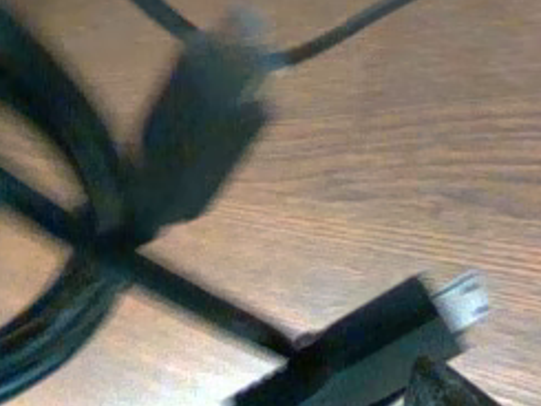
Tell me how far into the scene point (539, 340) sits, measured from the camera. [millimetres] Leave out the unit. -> 260
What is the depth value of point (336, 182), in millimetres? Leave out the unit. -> 325
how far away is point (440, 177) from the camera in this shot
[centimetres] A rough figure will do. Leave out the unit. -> 29
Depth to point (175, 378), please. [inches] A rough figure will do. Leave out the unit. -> 16
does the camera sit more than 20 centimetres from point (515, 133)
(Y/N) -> Y
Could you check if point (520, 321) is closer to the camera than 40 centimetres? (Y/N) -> Y
